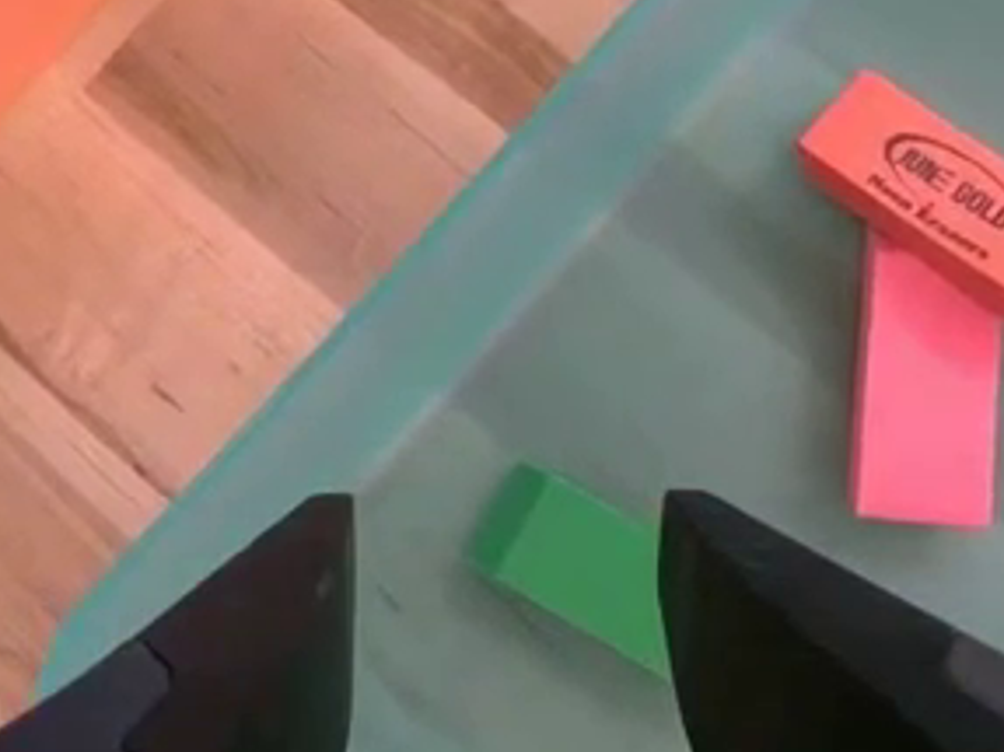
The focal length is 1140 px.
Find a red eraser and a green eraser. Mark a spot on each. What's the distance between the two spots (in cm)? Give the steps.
Red eraser: at (963, 204), depth ≈ 18.2 cm
Green eraser: at (575, 571), depth ≈ 18.7 cm
Difference across the image ≈ 8.6 cm
Depth difference = 18.7 - 18.2 = 0.5 cm
Total distance = √(difference across the image² + depth difference²) = √(8.6² + 0.5²) = 8.6 cm
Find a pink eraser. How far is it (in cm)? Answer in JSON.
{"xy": [921, 386], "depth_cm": 18.4}
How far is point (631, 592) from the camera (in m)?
0.186
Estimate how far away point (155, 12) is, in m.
0.216
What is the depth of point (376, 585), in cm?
19.8
